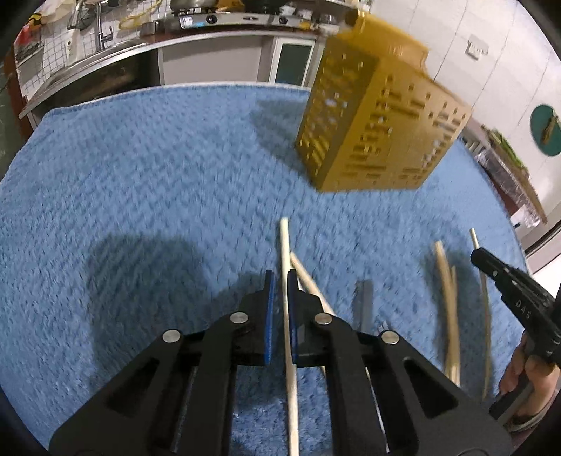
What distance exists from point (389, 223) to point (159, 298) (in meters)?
0.207

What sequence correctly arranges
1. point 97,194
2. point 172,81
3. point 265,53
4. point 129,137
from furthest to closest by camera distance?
point 265,53 > point 172,81 > point 129,137 > point 97,194

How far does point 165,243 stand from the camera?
14.2 cm

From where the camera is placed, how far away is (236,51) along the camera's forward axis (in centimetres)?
80.9

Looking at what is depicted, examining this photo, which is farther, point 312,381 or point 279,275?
point 279,275

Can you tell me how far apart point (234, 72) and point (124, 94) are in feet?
2.900

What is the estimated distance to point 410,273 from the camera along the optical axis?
168mm

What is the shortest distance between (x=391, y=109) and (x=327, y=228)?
0.108 m

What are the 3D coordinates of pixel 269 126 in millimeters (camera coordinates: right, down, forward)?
(-13, -115, 240)

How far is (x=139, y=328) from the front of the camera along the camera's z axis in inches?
4.20

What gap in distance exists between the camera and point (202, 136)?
209mm

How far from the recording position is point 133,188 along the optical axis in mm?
160

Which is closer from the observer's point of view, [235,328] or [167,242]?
[235,328]

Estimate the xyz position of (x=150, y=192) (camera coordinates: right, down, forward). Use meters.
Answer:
(-0.111, -0.027, 0.162)

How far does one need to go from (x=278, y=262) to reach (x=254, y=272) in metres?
0.018

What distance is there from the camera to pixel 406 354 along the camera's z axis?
55 millimetres

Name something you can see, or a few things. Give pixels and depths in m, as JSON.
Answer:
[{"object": "metal utensil", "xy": [363, 301], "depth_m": 0.147}, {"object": "yellow slotted utensil holder", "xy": [379, 116], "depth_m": 0.131}, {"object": "blue towel", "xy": [140, 175], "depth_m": 0.169}, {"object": "pale wooden chopstick", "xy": [285, 241], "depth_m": 0.158}]

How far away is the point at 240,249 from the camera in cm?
15.2
